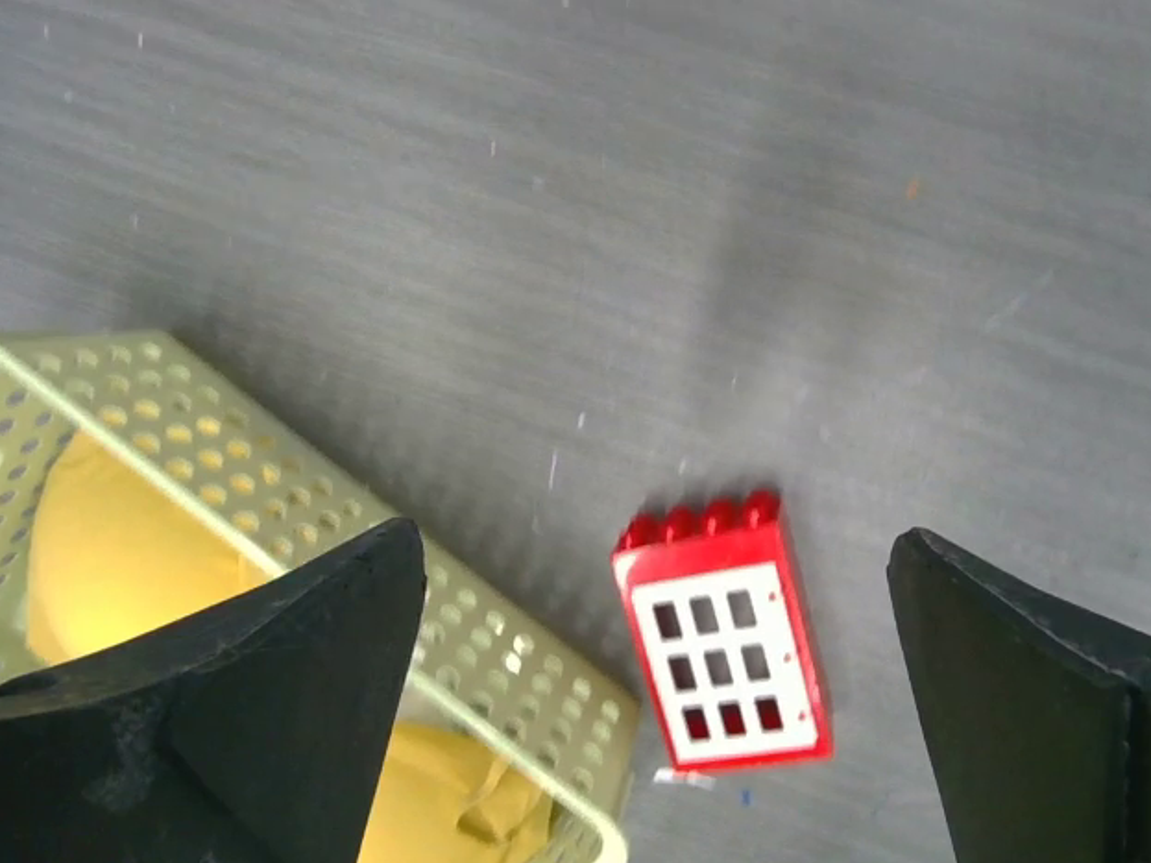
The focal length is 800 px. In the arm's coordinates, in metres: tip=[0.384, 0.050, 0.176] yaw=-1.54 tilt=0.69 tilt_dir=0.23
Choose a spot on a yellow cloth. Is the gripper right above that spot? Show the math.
Yellow cloth: at (133, 566)
Where the gripper would land: (729, 409)
Error right in the picture ≈ -0.236 m
Error up in the picture ≈ -0.063 m
Picture right, in the arm's axes = (cos(yaw), sin(yaw)) = (cos(-1.54), sin(-1.54)) = (0.031, -1.000)
Picture up, in the arm's axes = (-sin(yaw), cos(yaw)) = (1.000, 0.031)
Move = error right × picture right + error up × picture up = -0.236 × (0.031, -1.000) + (-0.063) × (1.000, 0.031) = (-0.070, 0.234) m
New position = tip + move = (0.384, 0.050) + (-0.070, 0.234) = (0.314, 0.284) m
Distance to move = √((-0.070)² + 0.234²) = 0.244 m
Lined up (within 0.02 m)? 0.244 ≥ 0.02, so no
